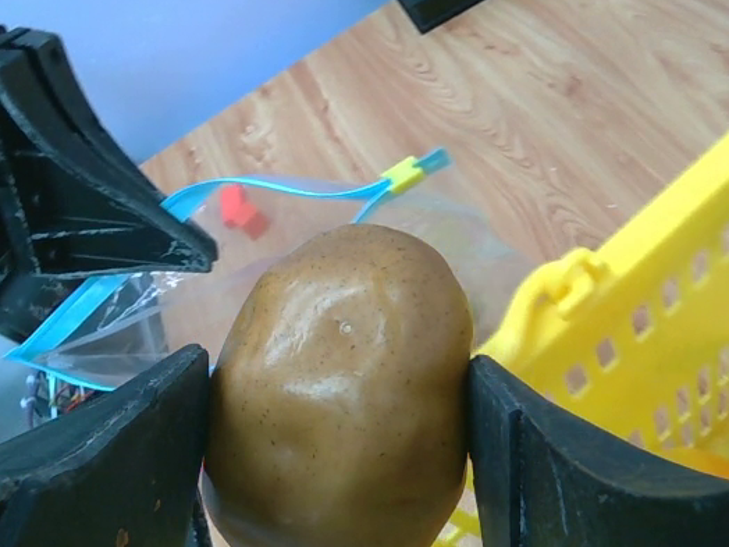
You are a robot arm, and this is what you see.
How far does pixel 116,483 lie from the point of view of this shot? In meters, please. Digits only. 0.092
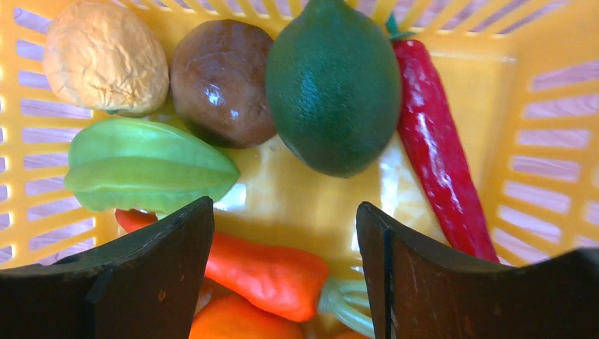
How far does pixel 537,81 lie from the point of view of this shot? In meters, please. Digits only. 0.153
